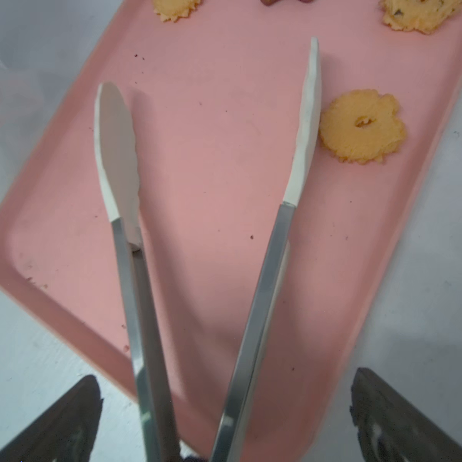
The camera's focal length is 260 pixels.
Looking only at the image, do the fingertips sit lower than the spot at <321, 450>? No.
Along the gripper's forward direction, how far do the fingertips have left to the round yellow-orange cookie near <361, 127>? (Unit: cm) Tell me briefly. 9.3 cm from the fingertips.
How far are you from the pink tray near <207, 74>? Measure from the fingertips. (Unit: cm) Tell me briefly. Around 17.7 cm to the pink tray.
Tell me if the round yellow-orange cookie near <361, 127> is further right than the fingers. yes
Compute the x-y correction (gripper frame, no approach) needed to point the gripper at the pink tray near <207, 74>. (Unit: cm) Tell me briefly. It's 0.5 cm left and 10.3 cm up.
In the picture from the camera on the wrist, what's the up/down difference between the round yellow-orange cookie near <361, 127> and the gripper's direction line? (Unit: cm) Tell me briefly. About 7.6 cm up.
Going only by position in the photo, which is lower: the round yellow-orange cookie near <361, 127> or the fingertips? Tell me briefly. The fingertips are lower in the photo.
